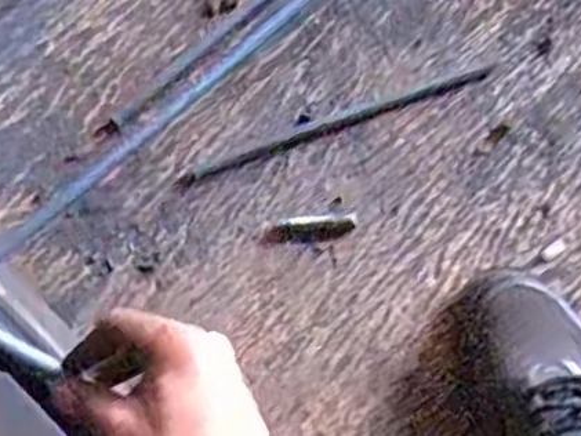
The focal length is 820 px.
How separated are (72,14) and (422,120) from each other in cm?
32.6

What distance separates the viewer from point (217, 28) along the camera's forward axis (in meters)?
0.720

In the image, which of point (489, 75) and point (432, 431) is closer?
point (432, 431)

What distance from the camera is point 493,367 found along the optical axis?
579 mm

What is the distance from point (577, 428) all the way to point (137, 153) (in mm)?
398

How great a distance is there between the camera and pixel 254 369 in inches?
24.88

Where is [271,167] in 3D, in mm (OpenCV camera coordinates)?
(-16, -42, 685)

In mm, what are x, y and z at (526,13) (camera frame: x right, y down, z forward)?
(209, -182, 723)

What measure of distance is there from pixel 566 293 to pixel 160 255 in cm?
32.6

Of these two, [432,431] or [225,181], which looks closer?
[432,431]

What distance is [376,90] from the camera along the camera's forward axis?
2.299ft

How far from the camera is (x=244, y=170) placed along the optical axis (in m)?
0.685

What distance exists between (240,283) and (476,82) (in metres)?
0.268

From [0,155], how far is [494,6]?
0.450m

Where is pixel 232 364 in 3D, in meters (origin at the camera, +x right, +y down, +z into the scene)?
(-0.029, 0.072, 0.402)

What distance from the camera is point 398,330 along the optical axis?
2.108 ft

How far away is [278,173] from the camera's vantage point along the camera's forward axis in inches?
26.89

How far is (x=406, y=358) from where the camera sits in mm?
636

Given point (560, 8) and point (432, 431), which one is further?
point (560, 8)

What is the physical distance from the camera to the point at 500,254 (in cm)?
65.7
